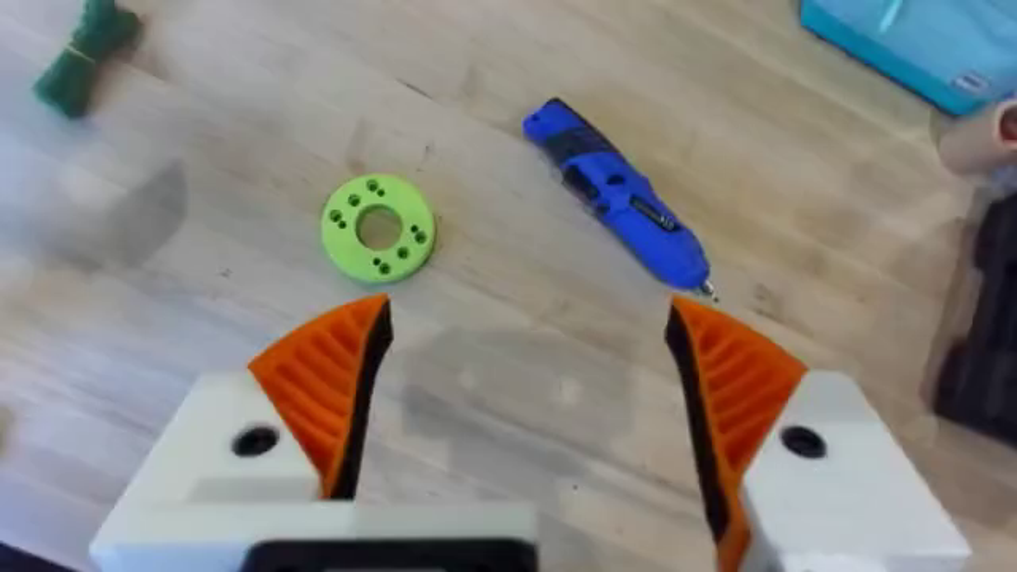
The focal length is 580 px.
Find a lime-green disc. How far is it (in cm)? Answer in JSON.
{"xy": [378, 226], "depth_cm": 49.3}
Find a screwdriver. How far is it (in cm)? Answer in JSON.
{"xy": [615, 196], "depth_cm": 49.0}
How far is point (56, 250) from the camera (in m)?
0.457
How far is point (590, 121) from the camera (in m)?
0.538
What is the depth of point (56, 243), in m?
0.458
